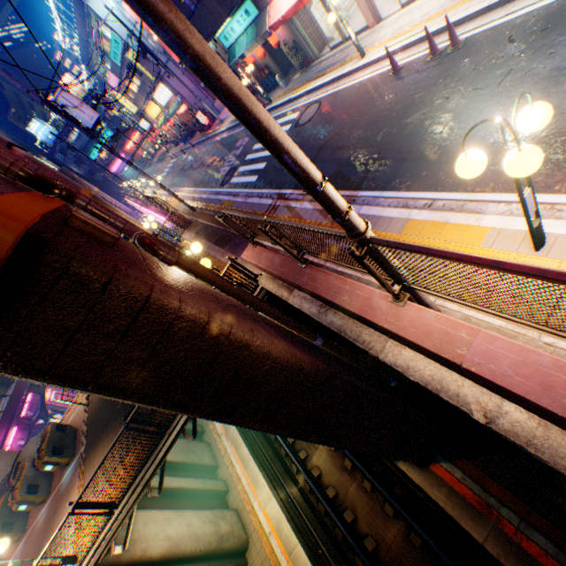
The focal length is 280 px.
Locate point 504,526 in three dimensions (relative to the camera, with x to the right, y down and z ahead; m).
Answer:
(5.51, 6.06, 7.04)

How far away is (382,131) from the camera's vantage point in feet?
27.1

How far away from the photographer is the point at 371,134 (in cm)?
855

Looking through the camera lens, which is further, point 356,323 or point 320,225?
point 320,225

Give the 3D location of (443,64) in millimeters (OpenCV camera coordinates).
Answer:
(4407, -6009, 7770)

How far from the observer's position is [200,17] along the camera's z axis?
47.6ft

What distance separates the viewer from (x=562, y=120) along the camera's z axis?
4812mm

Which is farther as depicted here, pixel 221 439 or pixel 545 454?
pixel 221 439

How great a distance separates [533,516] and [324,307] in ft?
23.9

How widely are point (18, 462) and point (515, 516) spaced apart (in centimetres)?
1991

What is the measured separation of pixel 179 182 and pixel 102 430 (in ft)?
73.2

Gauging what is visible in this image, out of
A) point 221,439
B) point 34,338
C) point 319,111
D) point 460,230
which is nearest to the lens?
point 34,338

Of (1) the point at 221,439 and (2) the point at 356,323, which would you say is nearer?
(2) the point at 356,323

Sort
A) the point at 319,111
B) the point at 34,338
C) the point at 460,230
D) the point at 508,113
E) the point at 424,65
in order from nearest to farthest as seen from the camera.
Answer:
the point at 34,338, the point at 460,230, the point at 508,113, the point at 424,65, the point at 319,111

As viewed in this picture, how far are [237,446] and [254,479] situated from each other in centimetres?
200

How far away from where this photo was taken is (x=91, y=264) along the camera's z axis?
2.85 meters

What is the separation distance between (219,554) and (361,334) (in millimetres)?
11415

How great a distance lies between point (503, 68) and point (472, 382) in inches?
275

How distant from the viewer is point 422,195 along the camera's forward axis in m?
6.12

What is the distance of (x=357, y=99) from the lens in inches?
403

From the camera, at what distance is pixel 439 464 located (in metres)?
8.47

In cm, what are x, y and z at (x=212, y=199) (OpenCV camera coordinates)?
(-401, -476, 1612)

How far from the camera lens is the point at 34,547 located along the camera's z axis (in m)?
10.2
